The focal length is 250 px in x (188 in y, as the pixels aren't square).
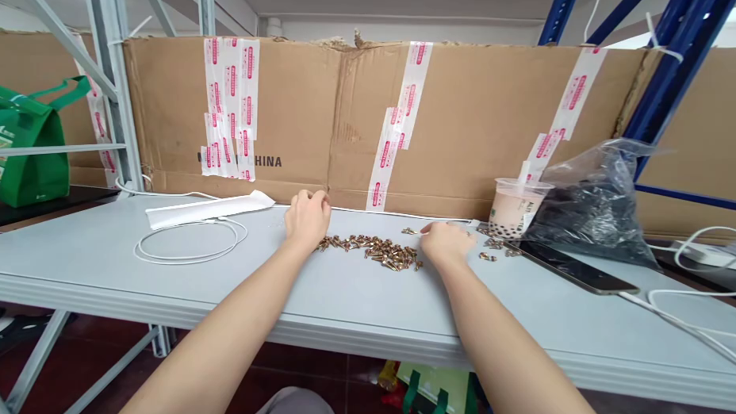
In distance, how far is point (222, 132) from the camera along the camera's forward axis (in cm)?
52.4

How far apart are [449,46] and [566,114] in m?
0.309

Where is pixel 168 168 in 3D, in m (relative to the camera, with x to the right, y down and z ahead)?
(-0.528, -0.132, 0.564)

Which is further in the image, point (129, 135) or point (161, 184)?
point (161, 184)

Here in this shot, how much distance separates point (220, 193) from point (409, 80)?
579 mm

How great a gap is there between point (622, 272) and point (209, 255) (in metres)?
0.668

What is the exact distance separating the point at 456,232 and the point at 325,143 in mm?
365

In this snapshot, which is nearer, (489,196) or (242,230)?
(242,230)

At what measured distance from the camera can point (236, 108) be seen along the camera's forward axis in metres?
0.499

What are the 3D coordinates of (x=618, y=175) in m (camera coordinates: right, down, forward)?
(0.449, -0.082, 0.539)

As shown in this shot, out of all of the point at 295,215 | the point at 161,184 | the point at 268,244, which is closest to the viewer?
the point at 295,215

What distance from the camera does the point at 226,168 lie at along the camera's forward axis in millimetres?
572

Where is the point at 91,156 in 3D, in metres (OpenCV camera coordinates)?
(-0.749, -0.175, 0.534)

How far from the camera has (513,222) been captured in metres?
0.573

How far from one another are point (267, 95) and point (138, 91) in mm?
320

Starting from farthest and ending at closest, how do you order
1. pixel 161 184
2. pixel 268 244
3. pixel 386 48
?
pixel 161 184 → pixel 386 48 → pixel 268 244

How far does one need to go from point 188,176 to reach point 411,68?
635 mm

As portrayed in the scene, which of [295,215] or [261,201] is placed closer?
[295,215]

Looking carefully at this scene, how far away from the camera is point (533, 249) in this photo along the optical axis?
0.619m

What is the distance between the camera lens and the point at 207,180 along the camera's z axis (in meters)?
0.586

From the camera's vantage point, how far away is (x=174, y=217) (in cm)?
44.6

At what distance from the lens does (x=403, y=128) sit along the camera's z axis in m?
0.551

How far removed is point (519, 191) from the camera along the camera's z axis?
1.872 feet
